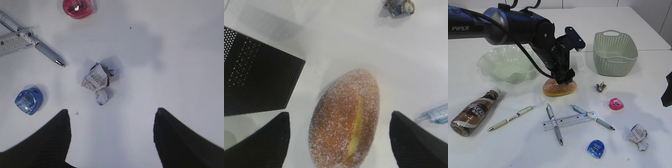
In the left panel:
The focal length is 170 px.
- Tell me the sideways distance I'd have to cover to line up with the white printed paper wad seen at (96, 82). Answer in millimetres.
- 19 mm left, roughly.
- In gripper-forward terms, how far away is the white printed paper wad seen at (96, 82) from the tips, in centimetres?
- Still 13.3 cm.
